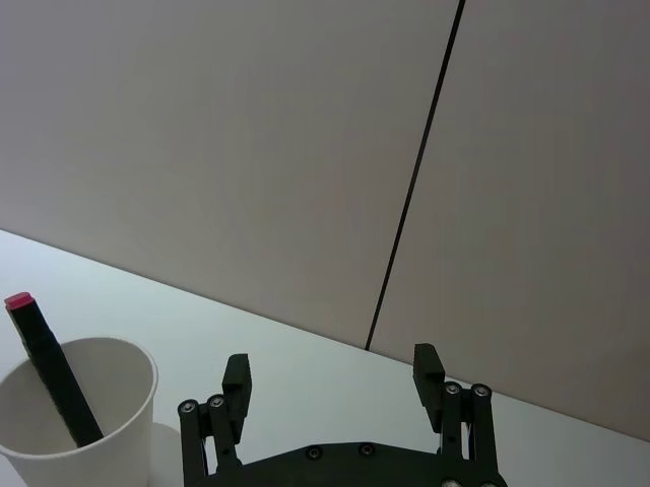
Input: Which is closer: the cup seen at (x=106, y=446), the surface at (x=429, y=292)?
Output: the cup seen at (x=106, y=446)
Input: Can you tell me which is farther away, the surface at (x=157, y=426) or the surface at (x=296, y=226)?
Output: the surface at (x=296, y=226)
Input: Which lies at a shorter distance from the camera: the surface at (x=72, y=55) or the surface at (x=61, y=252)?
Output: the surface at (x=72, y=55)
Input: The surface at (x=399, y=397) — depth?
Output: 419 millimeters
